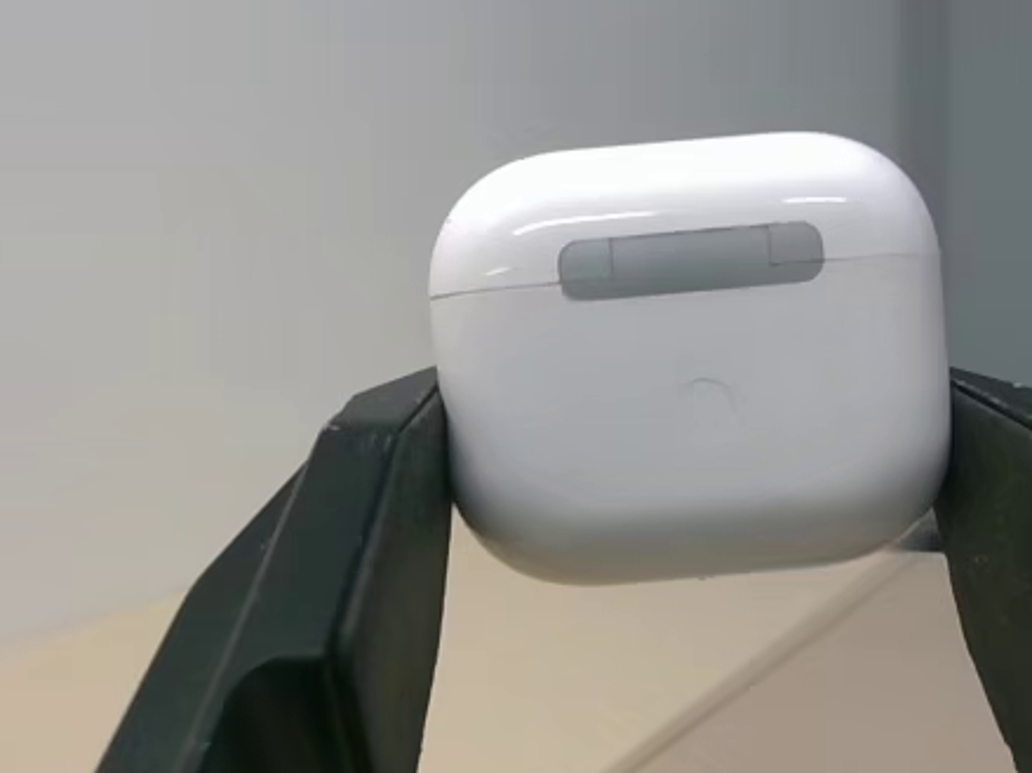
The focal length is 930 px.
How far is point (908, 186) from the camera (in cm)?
9.0
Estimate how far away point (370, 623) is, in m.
0.064
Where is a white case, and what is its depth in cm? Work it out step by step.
Location: (689, 330)
Endpoints: (441, 379), (940, 337)
Apparent size = sqrt((940 - 441)^2 + (379 - 337)^2) = 501 px
Actual size ≈ 4.8 cm
Distance = focal length * actual size / apparent size = 930 * 4.8 / 501 = 8.9 cm
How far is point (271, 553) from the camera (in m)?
0.066
